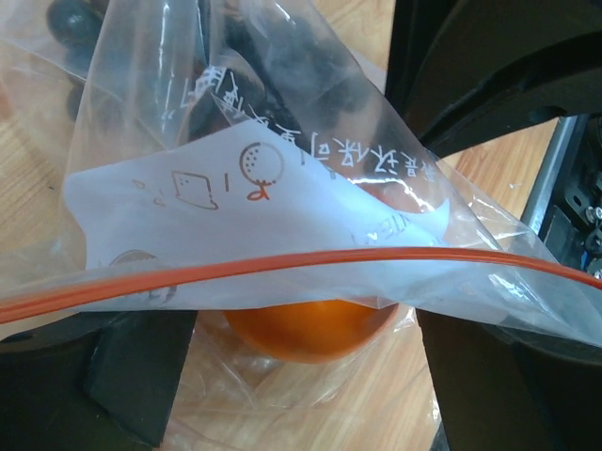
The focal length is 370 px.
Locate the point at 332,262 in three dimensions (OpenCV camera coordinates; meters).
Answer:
(0.006, 0.008, 0.085)

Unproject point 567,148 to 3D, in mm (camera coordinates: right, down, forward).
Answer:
(229, -70, 318)

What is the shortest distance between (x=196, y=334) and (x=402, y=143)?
0.393 feet

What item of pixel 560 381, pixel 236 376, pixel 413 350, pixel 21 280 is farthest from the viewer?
pixel 413 350

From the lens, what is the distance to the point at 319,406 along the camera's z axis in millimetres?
180

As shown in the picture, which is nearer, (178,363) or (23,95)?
(178,363)

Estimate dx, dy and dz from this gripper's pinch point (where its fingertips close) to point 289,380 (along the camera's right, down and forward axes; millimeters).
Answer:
(-8, 54, 27)

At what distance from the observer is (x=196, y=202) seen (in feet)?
0.30

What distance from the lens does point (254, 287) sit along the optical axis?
0.09 meters

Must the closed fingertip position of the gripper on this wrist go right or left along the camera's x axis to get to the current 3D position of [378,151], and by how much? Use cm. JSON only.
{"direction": "right", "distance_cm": 1.9}

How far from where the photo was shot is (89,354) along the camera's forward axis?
0.246 feet

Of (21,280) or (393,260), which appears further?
(21,280)

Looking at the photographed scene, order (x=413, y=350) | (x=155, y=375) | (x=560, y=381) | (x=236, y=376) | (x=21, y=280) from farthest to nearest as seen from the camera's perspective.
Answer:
(x=413, y=350) > (x=236, y=376) > (x=21, y=280) > (x=155, y=375) > (x=560, y=381)

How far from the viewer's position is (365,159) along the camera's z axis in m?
0.09

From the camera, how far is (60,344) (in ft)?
0.22

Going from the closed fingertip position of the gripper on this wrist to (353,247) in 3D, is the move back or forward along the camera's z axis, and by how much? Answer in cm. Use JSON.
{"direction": "back", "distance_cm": 6.1}

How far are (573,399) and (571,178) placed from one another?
0.31m

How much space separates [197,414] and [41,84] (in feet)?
0.51

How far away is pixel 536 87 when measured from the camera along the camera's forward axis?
0.09 m

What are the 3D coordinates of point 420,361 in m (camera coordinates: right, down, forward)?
(0.066, 0.077, 0.212)

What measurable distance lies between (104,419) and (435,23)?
0.477 feet

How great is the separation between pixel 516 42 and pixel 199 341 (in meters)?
0.15

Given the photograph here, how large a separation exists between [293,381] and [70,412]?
0.12 m

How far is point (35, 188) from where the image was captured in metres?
0.14

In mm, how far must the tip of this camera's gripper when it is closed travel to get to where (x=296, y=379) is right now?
62

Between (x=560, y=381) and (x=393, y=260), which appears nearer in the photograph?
(x=560, y=381)

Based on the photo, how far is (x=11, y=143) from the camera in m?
0.14
